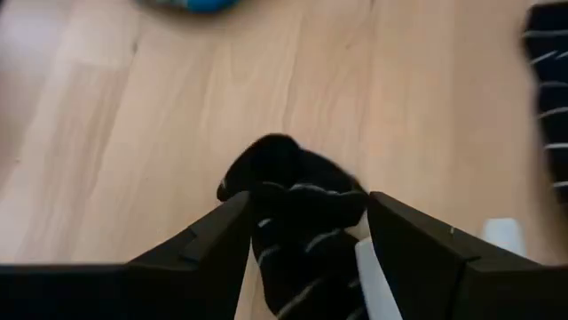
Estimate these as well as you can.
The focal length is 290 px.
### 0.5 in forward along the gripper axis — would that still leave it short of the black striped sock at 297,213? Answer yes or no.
yes

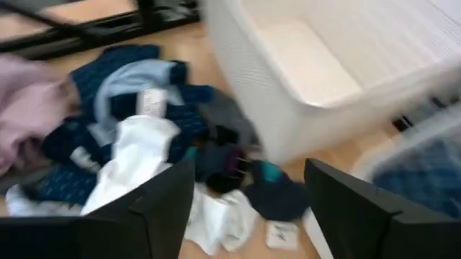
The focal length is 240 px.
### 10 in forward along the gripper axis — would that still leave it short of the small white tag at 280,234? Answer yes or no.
no

